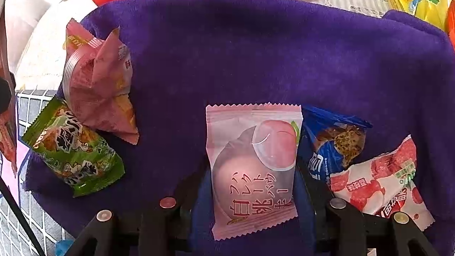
How about the pink foil packet seen at (251,147), does it exceed 0.06 metres across? True or false? Answer: False.
In this picture, how far from the camera is the pink foil packet seen at (251,147) (m)? Answer: 0.10
If you stretched a string from the green snack packet seen at (76,153) straight to the purple fleece cloth seen at (200,51), how long would it be (m)? Answer: 0.13
Which has the larger depth value, the purple fleece cloth seen at (200,51) or the green snack packet seen at (76,153)? Answer: purple fleece cloth
